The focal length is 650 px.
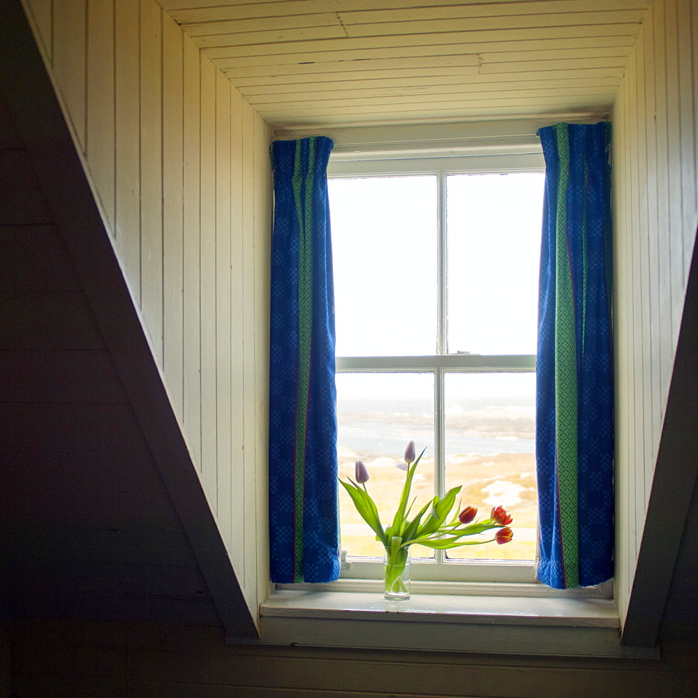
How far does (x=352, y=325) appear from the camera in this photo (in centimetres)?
222

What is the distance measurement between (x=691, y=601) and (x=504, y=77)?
153 centimetres

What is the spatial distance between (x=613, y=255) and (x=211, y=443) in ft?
4.30

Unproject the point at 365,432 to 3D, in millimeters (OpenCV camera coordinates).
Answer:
(56, 283, 2205)

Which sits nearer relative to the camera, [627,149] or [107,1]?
[107,1]

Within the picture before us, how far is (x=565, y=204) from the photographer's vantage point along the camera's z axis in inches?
78.3

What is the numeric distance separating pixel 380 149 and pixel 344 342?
2.14ft

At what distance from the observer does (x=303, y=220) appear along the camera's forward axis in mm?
2107

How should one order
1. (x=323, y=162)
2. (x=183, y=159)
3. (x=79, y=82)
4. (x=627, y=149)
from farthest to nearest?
1. (x=323, y=162)
2. (x=627, y=149)
3. (x=183, y=159)
4. (x=79, y=82)

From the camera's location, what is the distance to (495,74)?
1.73 meters

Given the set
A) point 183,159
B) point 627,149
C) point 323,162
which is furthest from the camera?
point 323,162

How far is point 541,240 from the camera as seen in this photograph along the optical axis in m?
2.03

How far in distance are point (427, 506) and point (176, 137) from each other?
132 cm

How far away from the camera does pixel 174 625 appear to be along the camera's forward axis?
2096 mm

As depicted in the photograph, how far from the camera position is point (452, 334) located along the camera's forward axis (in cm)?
218

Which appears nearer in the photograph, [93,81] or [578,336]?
[93,81]

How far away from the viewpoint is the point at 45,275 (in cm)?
116

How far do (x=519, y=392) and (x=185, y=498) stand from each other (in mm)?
1142

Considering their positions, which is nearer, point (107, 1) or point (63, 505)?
point (107, 1)

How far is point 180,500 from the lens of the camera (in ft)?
5.19

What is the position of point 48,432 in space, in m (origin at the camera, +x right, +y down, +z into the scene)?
(-0.68, 0.19, 1.47)

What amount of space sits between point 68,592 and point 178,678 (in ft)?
1.50

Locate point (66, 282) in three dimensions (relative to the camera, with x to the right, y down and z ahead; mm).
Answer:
(-508, -120, 1170)
